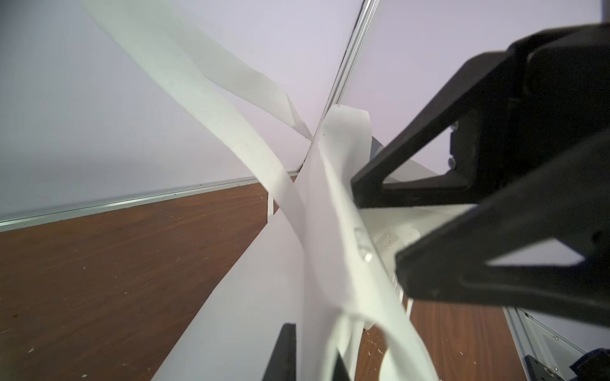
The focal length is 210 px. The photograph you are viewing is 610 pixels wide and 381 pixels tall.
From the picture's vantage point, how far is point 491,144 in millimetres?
98

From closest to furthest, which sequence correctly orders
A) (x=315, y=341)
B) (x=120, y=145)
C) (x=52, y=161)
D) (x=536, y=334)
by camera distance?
(x=315, y=341) → (x=52, y=161) → (x=120, y=145) → (x=536, y=334)

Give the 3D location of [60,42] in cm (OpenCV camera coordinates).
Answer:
(-27.7, -17.0, 24.3)

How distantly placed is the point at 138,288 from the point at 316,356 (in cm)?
28.9

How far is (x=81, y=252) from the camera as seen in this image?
0.895ft

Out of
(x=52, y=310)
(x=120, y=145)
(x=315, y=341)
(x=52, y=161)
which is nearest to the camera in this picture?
(x=315, y=341)

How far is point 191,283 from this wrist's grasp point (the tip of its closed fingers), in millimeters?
257

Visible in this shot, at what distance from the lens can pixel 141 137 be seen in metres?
0.354

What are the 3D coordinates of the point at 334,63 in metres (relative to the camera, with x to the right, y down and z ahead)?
(0.088, -0.380, 0.628)

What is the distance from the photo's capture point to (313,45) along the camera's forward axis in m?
0.526

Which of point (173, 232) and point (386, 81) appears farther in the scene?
point (386, 81)

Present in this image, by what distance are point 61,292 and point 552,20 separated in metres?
0.884

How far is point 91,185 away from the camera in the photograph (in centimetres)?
33.1

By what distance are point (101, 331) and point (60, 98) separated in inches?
10.43

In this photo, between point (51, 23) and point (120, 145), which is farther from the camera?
point (120, 145)

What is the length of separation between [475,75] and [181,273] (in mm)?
350

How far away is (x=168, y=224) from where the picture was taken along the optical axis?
358 mm

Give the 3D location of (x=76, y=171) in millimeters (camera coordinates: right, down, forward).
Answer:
(-332, -41, 310)

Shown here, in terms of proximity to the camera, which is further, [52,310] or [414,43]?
[414,43]

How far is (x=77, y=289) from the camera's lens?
0.239 metres

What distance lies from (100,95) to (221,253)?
264 mm

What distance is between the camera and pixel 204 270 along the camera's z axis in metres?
0.315

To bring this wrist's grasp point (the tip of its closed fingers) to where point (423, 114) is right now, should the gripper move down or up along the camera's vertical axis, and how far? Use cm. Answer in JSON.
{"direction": "up", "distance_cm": 8.6}

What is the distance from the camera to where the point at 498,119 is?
9.2cm

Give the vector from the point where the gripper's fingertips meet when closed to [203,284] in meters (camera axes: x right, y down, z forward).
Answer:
(-0.141, 0.058, 0.201)

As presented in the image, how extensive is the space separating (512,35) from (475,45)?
6.1 centimetres

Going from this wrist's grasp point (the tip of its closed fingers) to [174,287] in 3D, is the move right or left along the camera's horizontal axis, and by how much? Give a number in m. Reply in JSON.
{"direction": "left", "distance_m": 0.170}
